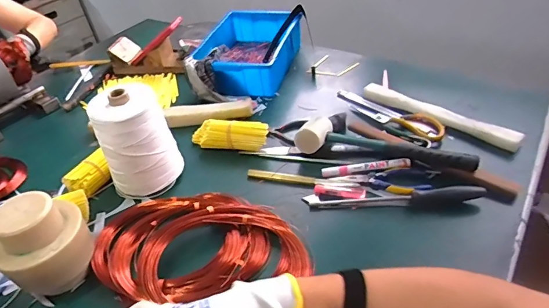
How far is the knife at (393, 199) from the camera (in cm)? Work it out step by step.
Edges: (304, 203), (486, 192)
Physical size across the view ≈ 27.2 cm
Apparent size = √((486 − 304)² + (203 − 192)²) = 182 px
Focal length ≈ 400 px
Distance from the camera = focal length × physical size / apparent size = 400 × 27.2 / 182 = 59.8 cm
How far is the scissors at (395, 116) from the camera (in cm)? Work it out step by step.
Edges: (336, 94), (445, 134)
Physical size across the view ≈ 22.1 cm
Apparent size = √((445 − 336)² + (134 − 94)²) = 116 px
Distance from the camera = focal length × physical size / apparent size = 400 × 22.1 / 116 = 76.2 cm
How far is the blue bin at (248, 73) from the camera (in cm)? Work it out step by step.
Edges: (186, 58), (295, 58)
Physical size across the view ≈ 26.3 cm
Apparent size = 295 − 186 = 109 px
Distance from the camera = focal length × physical size / apparent size = 400 × 26.3 / 109 = 96.5 cm
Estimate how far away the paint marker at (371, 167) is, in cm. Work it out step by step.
Edges: (321, 173), (410, 161)
Physical size across the view ≈ 14.8 cm
Apparent size = √((410 − 321)² + (173 − 161)²) = 90 px
Distance from the camera = focal length × physical size / apparent size = 400 × 14.8 / 90 = 65.8 cm
